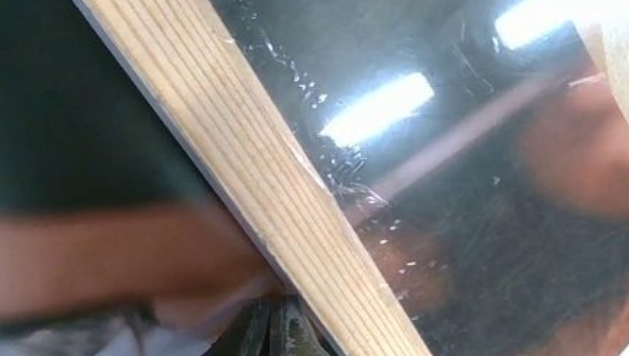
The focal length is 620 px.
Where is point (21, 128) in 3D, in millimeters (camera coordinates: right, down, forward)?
(-56, -9, 119)

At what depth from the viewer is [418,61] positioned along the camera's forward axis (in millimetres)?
151

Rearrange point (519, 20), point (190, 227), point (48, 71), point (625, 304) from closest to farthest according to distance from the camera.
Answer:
point (48, 71)
point (190, 227)
point (519, 20)
point (625, 304)

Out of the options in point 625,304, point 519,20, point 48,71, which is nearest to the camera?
point 48,71

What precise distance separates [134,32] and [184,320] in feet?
0.235

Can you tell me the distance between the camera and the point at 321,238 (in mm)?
128

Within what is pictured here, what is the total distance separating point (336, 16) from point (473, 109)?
4.6 cm

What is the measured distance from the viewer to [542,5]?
161 millimetres

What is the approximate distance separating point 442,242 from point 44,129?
0.342 ft

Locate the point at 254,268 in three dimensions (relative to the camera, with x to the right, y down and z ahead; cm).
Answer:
(-1.4, 2.2, 14.8)

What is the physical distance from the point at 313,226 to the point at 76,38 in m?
0.058

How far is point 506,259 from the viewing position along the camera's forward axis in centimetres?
18.2

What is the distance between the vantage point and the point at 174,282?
0.462 ft

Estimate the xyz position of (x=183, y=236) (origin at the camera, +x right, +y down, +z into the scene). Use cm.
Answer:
(-2.9, 1.3, 13.9)

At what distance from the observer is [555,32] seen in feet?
0.542

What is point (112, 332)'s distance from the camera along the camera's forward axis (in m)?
0.138

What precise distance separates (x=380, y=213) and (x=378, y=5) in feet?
0.167

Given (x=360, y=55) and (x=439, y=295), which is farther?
(x=439, y=295)

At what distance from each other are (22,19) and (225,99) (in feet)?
0.133

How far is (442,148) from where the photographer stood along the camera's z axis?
0.528 feet

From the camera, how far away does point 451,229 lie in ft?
0.558

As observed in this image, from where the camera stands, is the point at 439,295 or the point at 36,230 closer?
the point at 36,230

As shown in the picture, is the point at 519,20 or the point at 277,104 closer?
the point at 277,104
